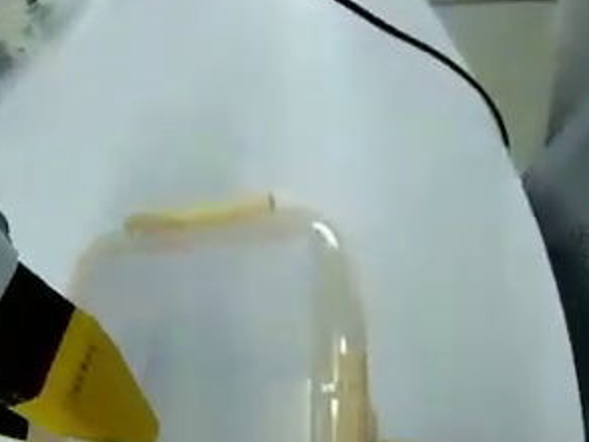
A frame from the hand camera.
(1) Of the spot at 547,440 and the spot at 384,153, which sits deeper in the scene?
Solution: Of the pair the spot at 547,440 and the spot at 384,153, the one farther out is the spot at 384,153.
(2) Need depth of the spot at 491,45 from the camera.
Solution: The range from the camera to the spot at 491,45 is 57.2 in.
(3) The spot at 145,99 or the spot at 69,420, which one's closer?
Solution: Measured from the camera, the closer of the spot at 69,420 and the spot at 145,99 is the spot at 69,420.
(4) What's the camera depth reading for the spot at 91,1?
Solution: The spot at 91,1 appears at a camera distance of 20.7 in.
(5) distance from camera to the spot at 145,250?
Solution: The spot at 145,250 sits 9.7 in from the camera.
(6) Can you estimate how far the spot at 384,153 is from the spot at 491,45?
Solution: From the spot at 491,45 to the spot at 384,153 it is 61.2 in.
(7) How far is the spot at 69,420 from the spot at 145,250?
Solution: The segment joining the spot at 69,420 and the spot at 145,250 has a length of 6.7 in.
